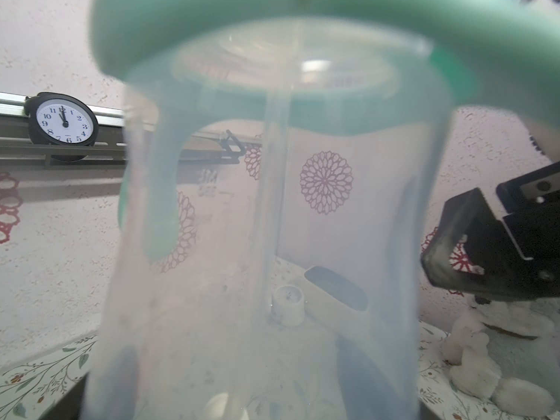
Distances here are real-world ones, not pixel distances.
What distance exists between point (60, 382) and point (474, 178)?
886mm

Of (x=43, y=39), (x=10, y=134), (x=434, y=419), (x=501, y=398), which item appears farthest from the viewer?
(x=501, y=398)

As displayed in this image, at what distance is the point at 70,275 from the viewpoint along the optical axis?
1.474ft

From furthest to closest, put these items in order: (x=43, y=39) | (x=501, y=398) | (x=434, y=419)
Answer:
1. (x=501, y=398)
2. (x=43, y=39)
3. (x=434, y=419)

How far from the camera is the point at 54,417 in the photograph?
0.177ft

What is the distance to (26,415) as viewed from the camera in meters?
0.32

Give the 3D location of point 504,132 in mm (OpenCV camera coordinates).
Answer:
(451, -149, 583)

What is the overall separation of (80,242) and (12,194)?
136 mm

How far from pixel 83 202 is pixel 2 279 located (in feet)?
0.57

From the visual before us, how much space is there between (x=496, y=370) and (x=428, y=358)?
0.357ft

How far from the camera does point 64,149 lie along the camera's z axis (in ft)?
1.04

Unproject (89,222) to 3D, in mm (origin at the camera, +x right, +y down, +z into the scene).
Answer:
(-388, 25, 460)

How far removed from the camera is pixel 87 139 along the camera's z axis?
0.35 metres

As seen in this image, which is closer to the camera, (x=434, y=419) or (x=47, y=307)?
(x=434, y=419)

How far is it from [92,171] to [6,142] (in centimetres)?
16.3

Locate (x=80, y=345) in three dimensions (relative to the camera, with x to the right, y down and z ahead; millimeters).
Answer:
(-387, 247, 438)

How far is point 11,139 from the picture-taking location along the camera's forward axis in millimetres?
292

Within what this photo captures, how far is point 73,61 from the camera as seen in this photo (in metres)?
0.39

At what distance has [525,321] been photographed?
45.2 centimetres

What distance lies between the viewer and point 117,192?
19.44 inches

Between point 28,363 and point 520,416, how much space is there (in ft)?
2.74

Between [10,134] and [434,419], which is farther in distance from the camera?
[10,134]
